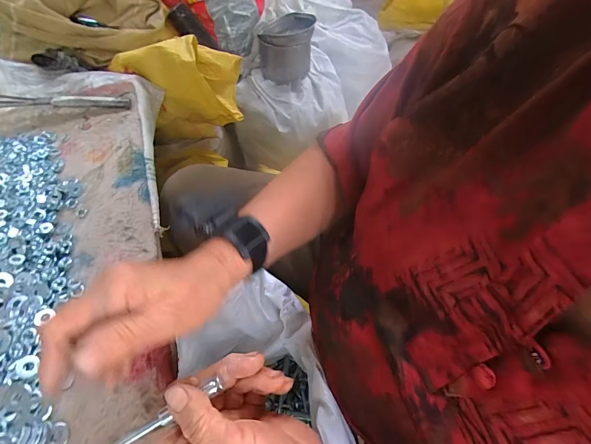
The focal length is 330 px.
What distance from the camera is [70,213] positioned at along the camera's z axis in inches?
15.80

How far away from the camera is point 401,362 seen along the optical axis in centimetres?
24.5

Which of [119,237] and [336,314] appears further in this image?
[119,237]

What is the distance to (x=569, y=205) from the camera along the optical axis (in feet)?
0.534

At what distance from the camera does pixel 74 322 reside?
0.203 m

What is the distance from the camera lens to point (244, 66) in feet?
3.018

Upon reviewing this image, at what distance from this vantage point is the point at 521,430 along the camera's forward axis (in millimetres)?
188

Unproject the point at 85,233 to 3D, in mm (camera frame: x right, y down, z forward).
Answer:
(-248, 13, 382)

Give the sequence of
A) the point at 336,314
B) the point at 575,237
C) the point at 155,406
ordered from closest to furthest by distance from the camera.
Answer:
the point at 575,237
the point at 155,406
the point at 336,314

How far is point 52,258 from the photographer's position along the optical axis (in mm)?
356

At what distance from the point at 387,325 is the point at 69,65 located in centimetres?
68.5

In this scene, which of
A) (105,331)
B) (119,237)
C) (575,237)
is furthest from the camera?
(119,237)

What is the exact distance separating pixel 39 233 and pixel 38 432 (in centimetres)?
20.6

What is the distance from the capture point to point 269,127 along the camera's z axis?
82.9 cm

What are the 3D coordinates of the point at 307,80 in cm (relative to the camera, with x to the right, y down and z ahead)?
(3.1, -37.4, 85.6)

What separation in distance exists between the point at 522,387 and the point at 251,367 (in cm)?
16.7

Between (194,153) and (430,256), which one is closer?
(430,256)

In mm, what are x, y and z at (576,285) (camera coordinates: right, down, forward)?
(128, 29, 157)

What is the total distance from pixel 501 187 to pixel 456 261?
0.052 m

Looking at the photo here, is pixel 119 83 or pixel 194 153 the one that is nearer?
pixel 119 83

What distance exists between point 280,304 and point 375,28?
1.002 meters

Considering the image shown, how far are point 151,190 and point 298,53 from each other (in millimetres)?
566

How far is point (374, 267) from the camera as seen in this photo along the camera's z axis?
0.260 meters
